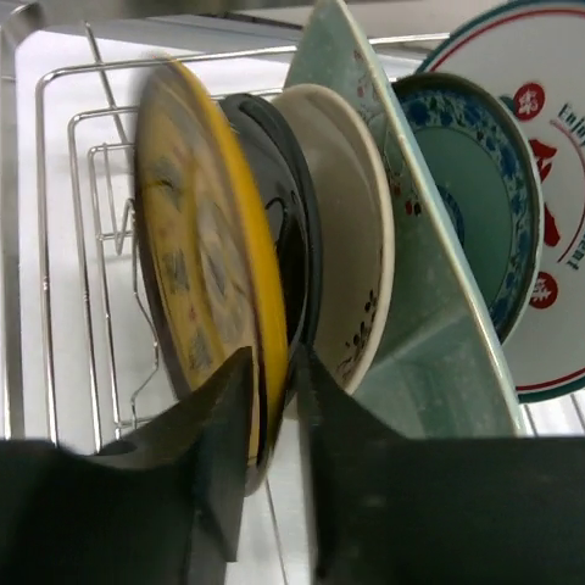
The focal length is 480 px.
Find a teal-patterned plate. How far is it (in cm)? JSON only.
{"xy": [468, 137], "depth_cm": 20.2}
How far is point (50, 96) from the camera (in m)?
0.340
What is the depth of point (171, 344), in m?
0.223
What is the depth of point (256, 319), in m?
0.140
